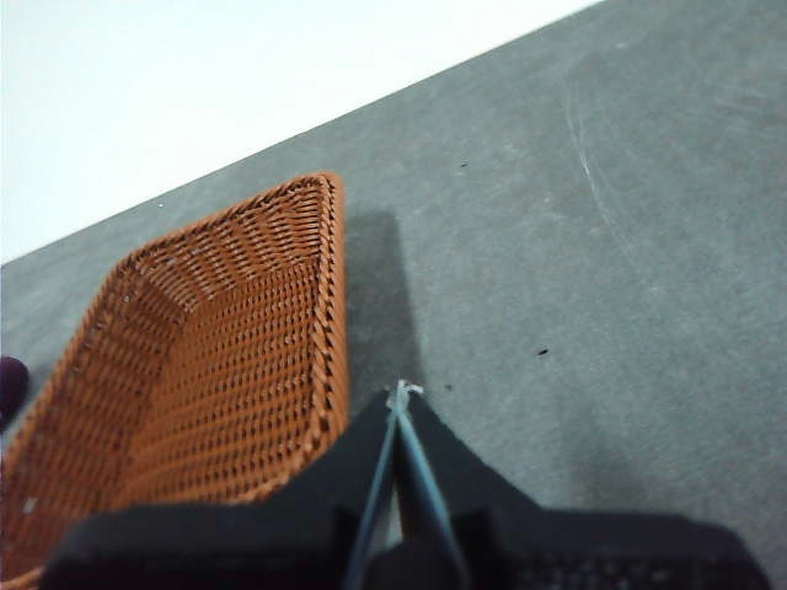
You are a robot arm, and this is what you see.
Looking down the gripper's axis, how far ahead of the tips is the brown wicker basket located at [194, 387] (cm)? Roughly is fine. 21 centimeters
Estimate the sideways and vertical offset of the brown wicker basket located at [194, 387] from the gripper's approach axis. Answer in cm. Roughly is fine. 14 centimeters to the left, then 12 centimeters down
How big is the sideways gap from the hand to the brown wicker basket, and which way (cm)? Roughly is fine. 14 centimeters to the left
